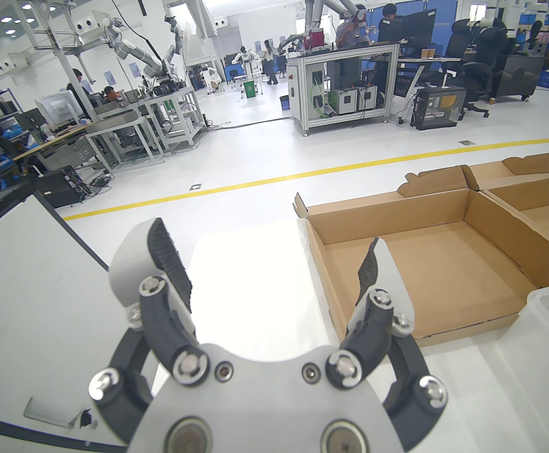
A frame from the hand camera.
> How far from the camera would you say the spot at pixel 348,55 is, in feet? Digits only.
7.8
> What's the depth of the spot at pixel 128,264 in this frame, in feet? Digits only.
0.3
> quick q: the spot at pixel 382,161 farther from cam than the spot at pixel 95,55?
No.
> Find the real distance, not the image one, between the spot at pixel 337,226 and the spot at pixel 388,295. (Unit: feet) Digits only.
1.1
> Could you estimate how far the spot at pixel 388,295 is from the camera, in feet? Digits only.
0.3
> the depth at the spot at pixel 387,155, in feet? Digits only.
6.9
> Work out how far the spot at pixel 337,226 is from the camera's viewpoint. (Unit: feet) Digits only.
1.3
